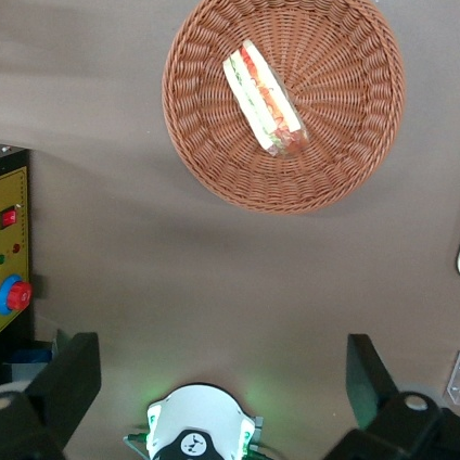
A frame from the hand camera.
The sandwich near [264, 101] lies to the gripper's right.
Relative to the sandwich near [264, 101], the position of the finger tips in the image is lower.
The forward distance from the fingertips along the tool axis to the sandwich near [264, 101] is 33 cm.
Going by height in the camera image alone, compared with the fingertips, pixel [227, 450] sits lower.
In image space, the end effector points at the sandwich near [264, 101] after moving up.
